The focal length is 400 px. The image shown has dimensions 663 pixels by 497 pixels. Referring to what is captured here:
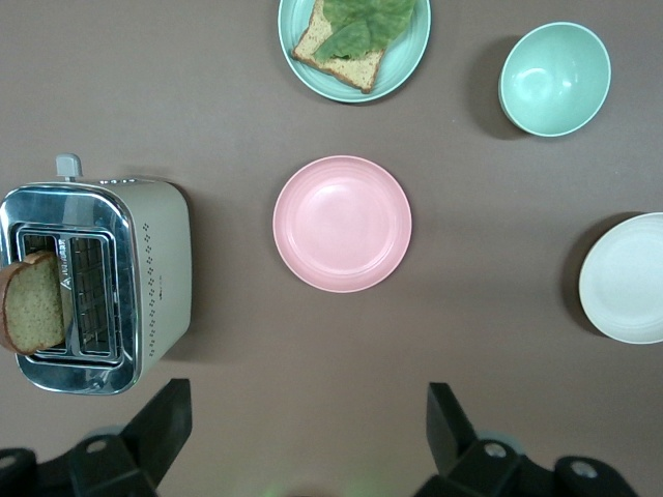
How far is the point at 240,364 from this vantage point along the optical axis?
0.653 meters

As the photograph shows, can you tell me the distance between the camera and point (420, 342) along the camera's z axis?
2.081 ft

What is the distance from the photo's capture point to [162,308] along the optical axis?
0.515 meters

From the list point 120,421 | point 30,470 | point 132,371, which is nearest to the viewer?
point 30,470

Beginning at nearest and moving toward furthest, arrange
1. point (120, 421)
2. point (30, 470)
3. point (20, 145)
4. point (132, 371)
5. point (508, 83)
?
point (30, 470) → point (132, 371) → point (508, 83) → point (20, 145) → point (120, 421)

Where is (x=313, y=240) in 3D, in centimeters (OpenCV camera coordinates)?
(-3.2, -1.9, 60.7)

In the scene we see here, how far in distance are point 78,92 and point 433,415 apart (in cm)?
66.0

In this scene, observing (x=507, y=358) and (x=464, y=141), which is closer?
(x=464, y=141)

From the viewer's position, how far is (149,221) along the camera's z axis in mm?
476

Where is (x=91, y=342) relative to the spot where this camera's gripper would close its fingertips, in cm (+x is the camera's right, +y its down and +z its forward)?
(-28.2, 4.5, 31.5)

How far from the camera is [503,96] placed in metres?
0.530

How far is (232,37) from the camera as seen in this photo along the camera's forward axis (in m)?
0.553

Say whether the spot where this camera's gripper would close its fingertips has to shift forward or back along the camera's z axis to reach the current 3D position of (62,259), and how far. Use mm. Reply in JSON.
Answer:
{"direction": "forward", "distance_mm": 284}

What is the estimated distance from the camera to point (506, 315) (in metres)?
0.619

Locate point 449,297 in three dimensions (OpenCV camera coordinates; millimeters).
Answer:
(176, 69, 618)

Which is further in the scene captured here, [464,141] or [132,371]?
[464,141]

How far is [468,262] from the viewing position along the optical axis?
60.6cm

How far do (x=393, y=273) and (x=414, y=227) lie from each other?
7.8 cm

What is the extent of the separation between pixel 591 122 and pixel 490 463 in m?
0.609

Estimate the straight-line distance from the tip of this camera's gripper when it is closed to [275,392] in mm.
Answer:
531

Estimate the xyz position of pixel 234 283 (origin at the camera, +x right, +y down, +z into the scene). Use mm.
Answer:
(-156, 47, 626)

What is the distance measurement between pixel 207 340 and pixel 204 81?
393mm

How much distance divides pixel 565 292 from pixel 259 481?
59.6 cm

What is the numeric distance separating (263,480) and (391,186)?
0.545 metres

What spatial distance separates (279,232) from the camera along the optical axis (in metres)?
0.591

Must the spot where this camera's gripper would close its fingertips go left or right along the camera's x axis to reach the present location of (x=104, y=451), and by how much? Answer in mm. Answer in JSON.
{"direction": "left", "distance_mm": 49}
